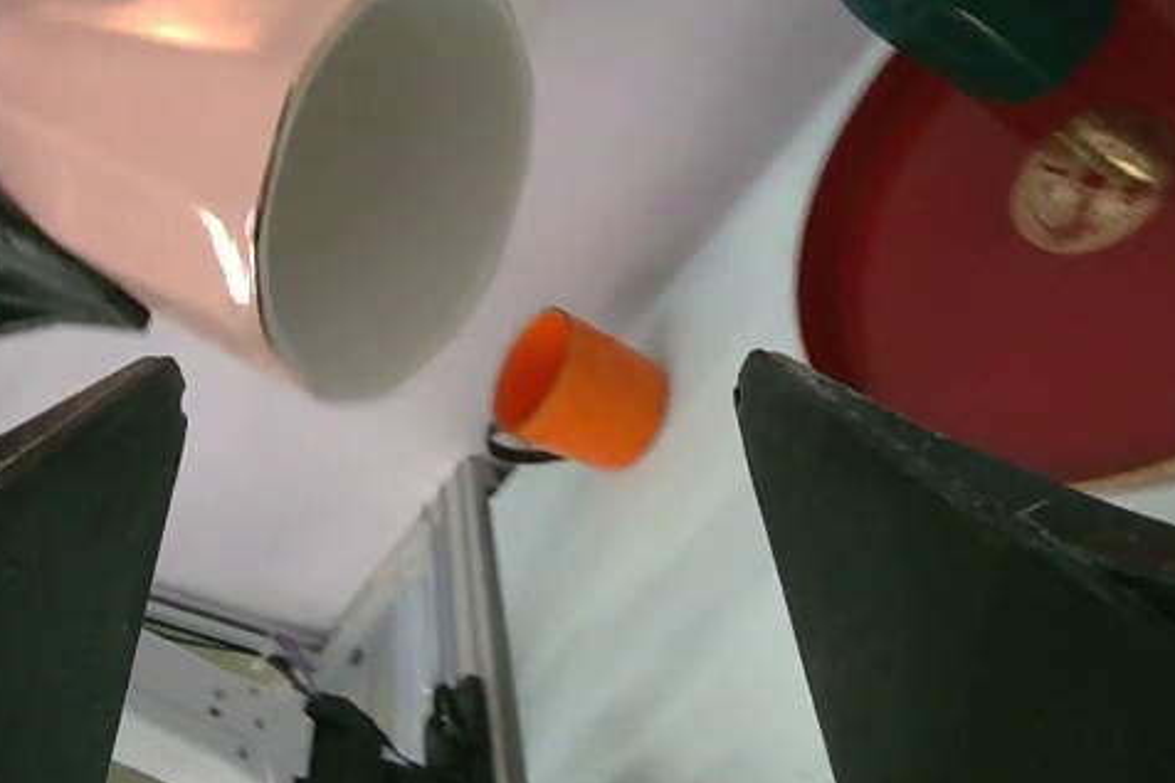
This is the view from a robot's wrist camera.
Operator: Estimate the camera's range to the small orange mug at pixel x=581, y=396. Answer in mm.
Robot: It's about 612 mm away.
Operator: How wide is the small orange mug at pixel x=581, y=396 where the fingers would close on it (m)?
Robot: Around 0.116 m across.
